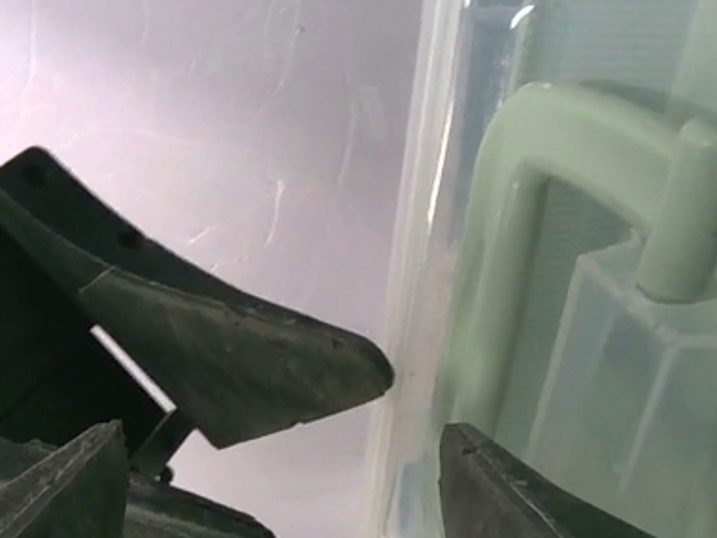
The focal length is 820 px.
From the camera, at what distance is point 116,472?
0.13 meters

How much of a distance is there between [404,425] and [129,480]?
0.367 ft

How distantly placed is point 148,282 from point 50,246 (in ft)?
0.10

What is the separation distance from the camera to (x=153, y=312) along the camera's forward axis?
0.21 metres

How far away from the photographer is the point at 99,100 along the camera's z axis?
61.8cm

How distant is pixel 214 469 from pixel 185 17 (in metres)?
0.41

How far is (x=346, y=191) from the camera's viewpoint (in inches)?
27.47

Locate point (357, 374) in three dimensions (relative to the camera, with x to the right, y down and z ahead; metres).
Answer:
(-0.001, 0.025, 0.189)

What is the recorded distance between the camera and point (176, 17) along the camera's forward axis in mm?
613

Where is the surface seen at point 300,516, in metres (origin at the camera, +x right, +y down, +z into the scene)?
(-0.059, 0.251, 0.811)

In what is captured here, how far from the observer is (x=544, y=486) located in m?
0.11

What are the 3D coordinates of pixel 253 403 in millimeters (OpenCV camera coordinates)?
(-28, 35, 210)

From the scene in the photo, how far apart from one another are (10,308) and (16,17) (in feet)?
1.45

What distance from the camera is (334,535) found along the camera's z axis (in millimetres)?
831

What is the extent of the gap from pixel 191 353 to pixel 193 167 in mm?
467

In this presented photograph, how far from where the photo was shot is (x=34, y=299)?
0.717 feet

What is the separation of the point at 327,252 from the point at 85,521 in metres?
0.60

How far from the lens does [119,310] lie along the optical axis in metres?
0.21
